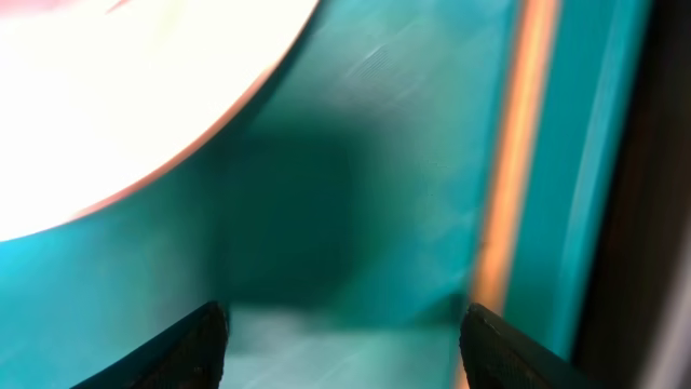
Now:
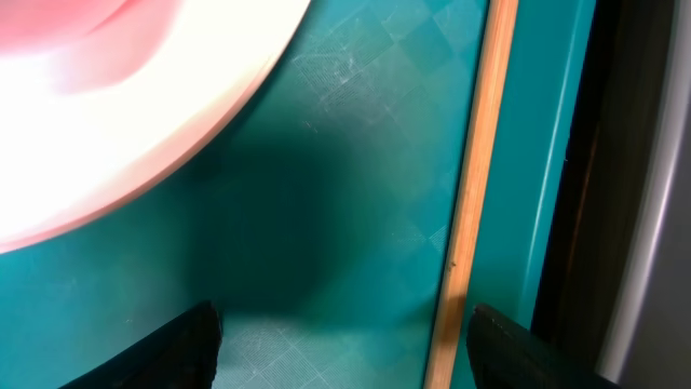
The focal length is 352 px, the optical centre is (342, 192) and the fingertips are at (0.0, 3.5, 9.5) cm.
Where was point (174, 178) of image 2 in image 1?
[193, 161]
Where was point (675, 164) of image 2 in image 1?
out of view
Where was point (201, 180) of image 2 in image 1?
[223, 162]
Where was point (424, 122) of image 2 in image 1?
[455, 95]
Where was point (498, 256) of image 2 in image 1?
[534, 244]
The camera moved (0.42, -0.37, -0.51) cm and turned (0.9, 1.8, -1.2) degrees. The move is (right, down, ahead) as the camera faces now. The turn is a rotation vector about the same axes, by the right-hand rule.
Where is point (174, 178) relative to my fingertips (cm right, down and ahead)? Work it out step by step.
Match in image 1: (193, 161)
Lens distortion: small
Without the rotation = (193, 161) rotated by (-0.9, -1.8, 1.2) degrees = (181, 163)
Disparity in y = 163 - 178 = -15 px
Pixels from centre = 163 - 192 = -29 px
Depth = (focal length · move down - pixels from centre · move ahead) / disparity = (352 · (-0.37) - (-29) · (-0.51)) / (-15) = (-130.24 - 14.79) / (-15) = -145.03 / (-15) = 9.7 cm
Right of the camera = (x - centre x) · depth / focal length = (174 - 342) · 9.7 / 352 = -4.6 cm
Down from the camera = (y - centre y) · depth / focal length = (178 - 192) · 9.7 / 352 = -0.4 cm
Offset = (right, down, depth) - fingertips = (-4.6, -0.4, 9.7) - (0.0, 3.5, 9.5) = (-4.6, -3.9, 0.2) cm
Between the fingers? no
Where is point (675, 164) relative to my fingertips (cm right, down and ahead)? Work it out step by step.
Match in image 1: out of view, so can't triangulate
Estimated depth ≈ 7.6 cm
Right of the camera = (x - centre x) · depth / focal length = (675 - 342) · 7.6 / 352 = 7.2 cm
Down from the camera = (y - centre y) · depth / focal length = (164 - 192) · 7.6 / 352 = -0.6 cm
Offset = (right, down, depth) - fingertips = (7.2, -0.6, 7.6) - (0.0, 3.5, 9.5) = (7.2, -4.1, -1.9) cm
Between the fingers? no
